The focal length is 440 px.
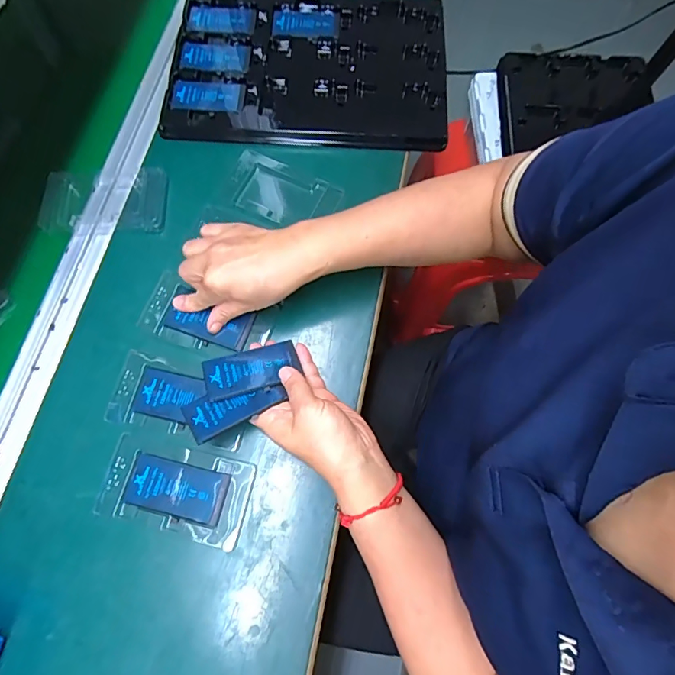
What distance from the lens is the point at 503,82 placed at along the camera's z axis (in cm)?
72.6

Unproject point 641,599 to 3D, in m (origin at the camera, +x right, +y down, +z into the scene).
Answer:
(0.124, 0.107, 0.186)

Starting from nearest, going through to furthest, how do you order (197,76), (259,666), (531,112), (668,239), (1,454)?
(668,239), (259,666), (1,454), (197,76), (531,112)

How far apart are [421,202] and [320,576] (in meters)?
0.333

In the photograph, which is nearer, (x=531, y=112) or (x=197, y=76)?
(x=197, y=76)

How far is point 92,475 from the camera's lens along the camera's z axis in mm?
384

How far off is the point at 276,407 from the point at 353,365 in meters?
0.096

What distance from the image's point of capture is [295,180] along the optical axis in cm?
49.3

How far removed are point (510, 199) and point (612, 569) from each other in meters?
0.260

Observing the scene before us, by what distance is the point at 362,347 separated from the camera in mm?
440

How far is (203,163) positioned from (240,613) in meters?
0.452

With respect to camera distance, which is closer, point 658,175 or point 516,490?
point 658,175

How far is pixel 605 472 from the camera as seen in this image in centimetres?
20.6

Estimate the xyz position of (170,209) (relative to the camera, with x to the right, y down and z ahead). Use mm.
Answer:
(-183, -140, 468)

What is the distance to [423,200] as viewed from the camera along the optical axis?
38.4 centimetres

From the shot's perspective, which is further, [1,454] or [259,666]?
[1,454]

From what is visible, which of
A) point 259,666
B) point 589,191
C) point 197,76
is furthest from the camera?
point 197,76

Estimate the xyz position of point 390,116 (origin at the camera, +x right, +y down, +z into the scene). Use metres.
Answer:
(0.061, -0.258, 0.507)

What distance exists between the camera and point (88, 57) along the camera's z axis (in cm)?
76.5

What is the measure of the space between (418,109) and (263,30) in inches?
8.79

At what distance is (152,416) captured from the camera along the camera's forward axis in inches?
15.78

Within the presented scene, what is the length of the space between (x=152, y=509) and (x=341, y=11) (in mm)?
618

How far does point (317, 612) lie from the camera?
0.369m
